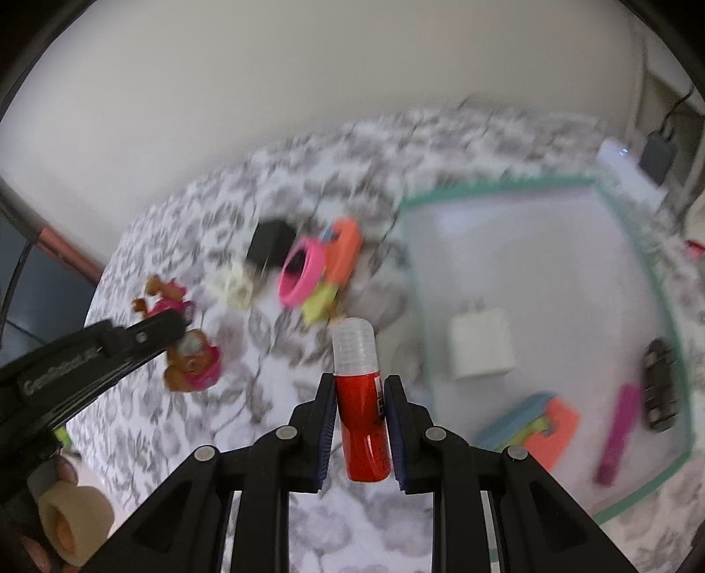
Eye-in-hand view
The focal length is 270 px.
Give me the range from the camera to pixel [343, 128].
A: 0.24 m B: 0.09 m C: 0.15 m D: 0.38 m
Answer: D: 0.38 m
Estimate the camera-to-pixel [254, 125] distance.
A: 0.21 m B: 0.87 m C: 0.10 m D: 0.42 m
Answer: D: 0.42 m
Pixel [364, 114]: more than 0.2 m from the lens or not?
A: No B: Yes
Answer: B: Yes
